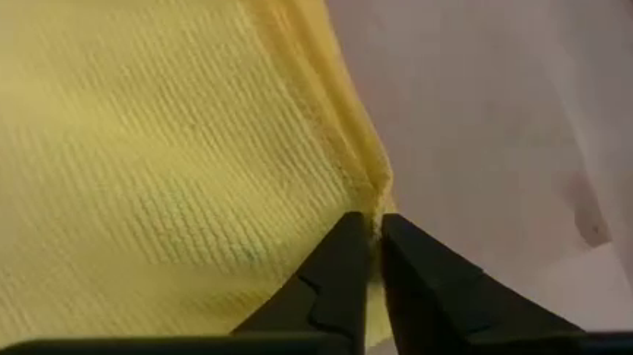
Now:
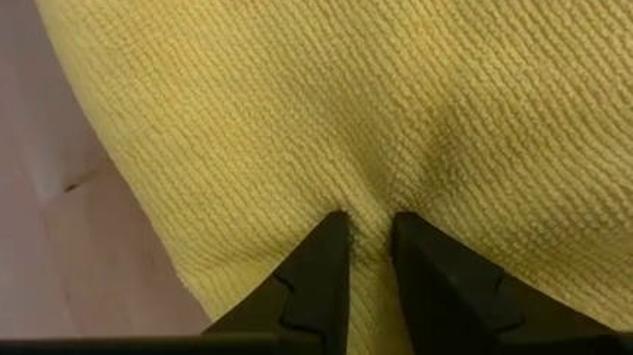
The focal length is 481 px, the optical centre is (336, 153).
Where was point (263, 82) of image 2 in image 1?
out of view
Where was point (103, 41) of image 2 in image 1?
out of view
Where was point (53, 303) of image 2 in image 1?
out of view
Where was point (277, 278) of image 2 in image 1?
on the gripper
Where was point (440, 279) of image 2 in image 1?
on the gripper
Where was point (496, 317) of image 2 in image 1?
on the gripper
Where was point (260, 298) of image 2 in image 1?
on the gripper
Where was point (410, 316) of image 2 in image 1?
on the gripper
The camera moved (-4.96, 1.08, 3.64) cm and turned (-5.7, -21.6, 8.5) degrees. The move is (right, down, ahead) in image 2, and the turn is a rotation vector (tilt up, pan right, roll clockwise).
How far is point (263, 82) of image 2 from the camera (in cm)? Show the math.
Match in image 1: out of view, so can't triangulate
Depth by eye ~ 10.6 cm
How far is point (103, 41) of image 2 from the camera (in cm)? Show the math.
Match in image 1: out of view, so can't triangulate
Depth by eye ~ 11.1 cm
